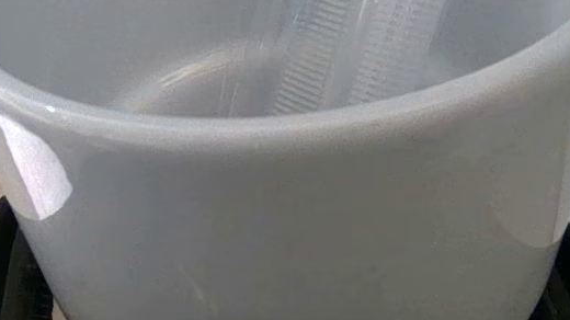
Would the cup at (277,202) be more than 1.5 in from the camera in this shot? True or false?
True.
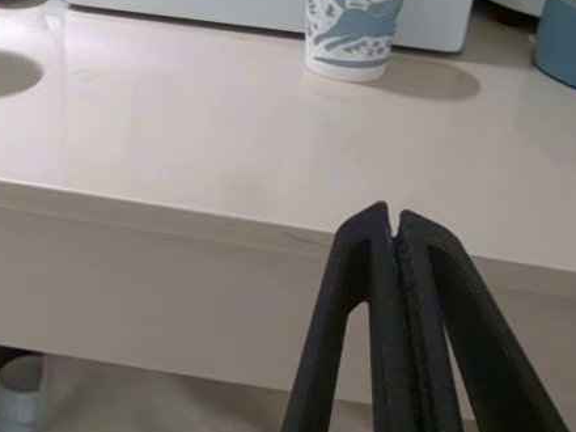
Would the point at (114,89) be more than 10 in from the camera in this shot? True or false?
True.
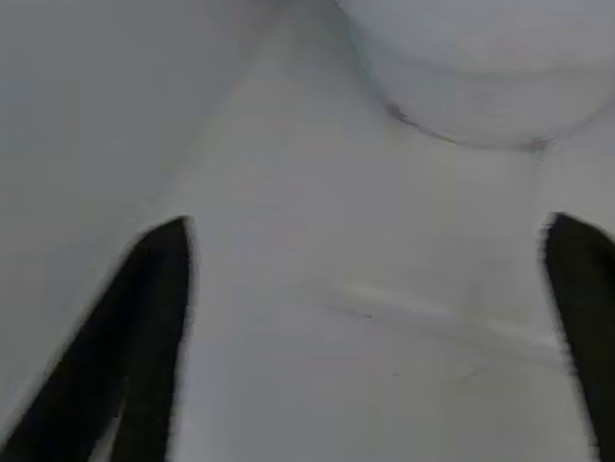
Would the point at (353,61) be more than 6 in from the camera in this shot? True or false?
True.
